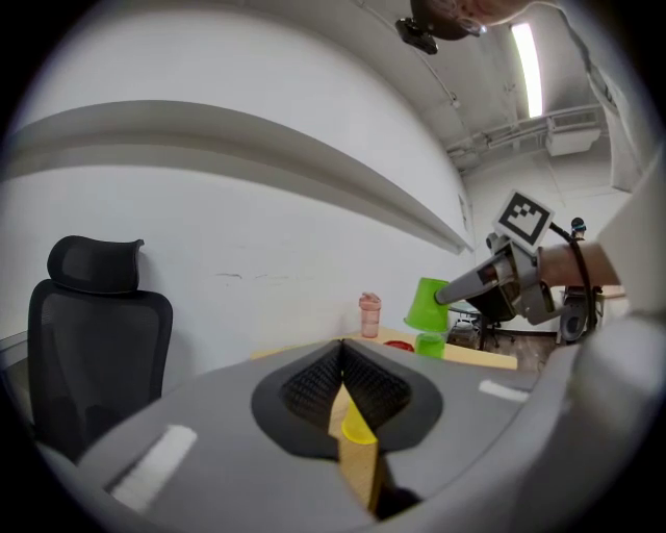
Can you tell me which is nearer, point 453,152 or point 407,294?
point 407,294

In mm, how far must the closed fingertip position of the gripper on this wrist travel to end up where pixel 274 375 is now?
60

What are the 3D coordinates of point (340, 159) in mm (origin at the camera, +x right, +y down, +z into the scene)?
(29, -448, 593)

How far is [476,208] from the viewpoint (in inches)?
87.94

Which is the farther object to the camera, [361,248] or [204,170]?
[361,248]

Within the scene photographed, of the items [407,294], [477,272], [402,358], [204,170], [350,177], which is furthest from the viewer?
[407,294]

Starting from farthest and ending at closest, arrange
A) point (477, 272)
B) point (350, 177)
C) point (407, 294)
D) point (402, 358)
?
point (407, 294)
point (350, 177)
point (477, 272)
point (402, 358)

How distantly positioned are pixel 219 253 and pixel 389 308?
893mm

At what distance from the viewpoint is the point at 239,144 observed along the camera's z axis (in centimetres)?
46.3

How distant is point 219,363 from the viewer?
39.7 cm

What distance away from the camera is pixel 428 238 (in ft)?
4.271

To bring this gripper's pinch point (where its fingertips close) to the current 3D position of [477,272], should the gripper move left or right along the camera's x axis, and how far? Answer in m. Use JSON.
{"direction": "right", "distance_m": 0.163}

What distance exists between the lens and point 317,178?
2.209ft

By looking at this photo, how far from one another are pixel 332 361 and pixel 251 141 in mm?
717

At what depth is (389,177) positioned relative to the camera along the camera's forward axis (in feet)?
2.383

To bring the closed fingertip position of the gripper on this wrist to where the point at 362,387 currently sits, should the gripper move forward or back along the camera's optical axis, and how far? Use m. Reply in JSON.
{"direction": "back", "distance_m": 0.027}

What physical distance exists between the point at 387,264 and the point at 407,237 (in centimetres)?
33.7

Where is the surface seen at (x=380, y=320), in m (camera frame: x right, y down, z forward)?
(0.261, 0.314, 0.837)

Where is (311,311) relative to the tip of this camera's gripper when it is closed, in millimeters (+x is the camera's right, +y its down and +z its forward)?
(-98, 136, 500)

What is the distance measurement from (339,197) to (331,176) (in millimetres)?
112

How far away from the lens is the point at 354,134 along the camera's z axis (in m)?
0.612

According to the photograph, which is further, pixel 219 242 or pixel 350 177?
pixel 350 177

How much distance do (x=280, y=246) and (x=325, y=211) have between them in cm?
26.4

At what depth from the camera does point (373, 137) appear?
70.1 centimetres

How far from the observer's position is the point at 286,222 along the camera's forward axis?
22.82 inches

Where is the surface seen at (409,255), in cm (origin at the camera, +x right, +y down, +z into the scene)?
(54.8, -6.7, 107.1)

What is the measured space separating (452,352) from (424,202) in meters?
0.936
